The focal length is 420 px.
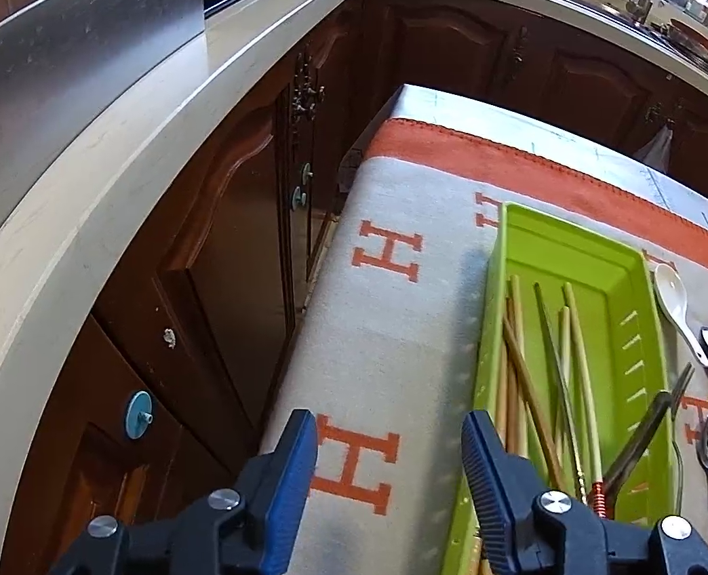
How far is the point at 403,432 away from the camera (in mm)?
213

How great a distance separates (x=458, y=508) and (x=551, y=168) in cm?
34.6

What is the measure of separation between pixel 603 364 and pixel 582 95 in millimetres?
801

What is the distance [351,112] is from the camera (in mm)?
904

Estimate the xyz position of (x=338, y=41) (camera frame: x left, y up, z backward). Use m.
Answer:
(0.034, 0.427, -0.632)

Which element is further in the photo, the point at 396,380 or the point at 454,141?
the point at 454,141

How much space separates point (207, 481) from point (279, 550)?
1.409 ft

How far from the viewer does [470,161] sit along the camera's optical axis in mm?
368

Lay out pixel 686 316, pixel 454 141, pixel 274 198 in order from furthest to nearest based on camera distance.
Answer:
pixel 274 198 > pixel 454 141 > pixel 686 316

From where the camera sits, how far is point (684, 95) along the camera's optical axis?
26.29 inches

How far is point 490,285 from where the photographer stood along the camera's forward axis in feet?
0.825

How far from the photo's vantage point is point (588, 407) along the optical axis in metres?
0.216

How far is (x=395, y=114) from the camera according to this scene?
0.413 meters

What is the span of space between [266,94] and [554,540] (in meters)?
0.432

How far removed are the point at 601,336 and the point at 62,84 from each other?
38.2 centimetres

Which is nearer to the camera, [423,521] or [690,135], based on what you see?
[423,521]

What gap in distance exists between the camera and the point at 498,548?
0.216 feet

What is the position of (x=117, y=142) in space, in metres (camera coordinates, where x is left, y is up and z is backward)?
(0.129, 0.081, -0.191)

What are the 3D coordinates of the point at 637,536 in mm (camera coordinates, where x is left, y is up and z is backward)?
(-57, -50, -58)

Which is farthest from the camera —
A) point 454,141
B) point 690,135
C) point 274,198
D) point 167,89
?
point 690,135

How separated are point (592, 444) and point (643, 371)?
61 mm

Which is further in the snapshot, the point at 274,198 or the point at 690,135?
the point at 690,135

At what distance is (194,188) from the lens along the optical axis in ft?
0.984
